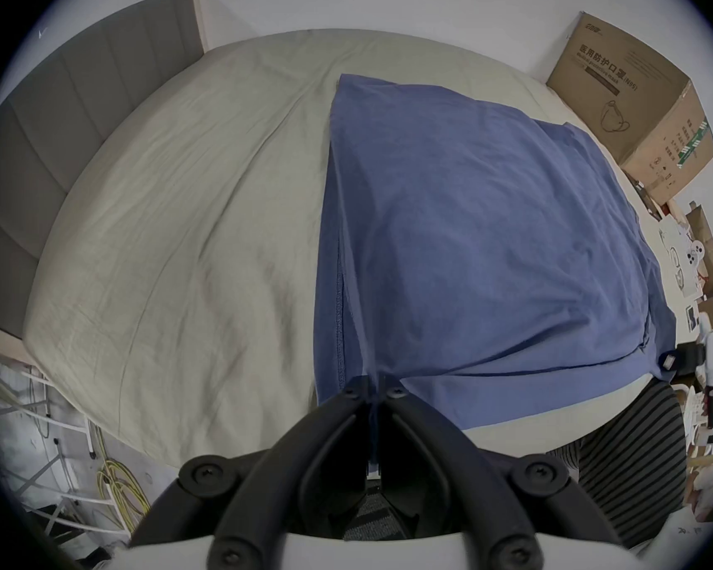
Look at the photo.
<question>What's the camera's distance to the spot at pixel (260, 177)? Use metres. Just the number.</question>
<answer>0.21</answer>
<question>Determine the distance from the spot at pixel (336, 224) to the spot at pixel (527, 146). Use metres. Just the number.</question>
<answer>0.33</answer>
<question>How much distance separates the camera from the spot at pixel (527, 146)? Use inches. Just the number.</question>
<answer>10</answer>
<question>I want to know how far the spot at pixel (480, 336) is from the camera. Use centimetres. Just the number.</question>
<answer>16</answer>
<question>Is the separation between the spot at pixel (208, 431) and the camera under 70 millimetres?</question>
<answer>No.</answer>
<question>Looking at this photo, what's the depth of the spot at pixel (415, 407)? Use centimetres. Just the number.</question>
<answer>8</answer>
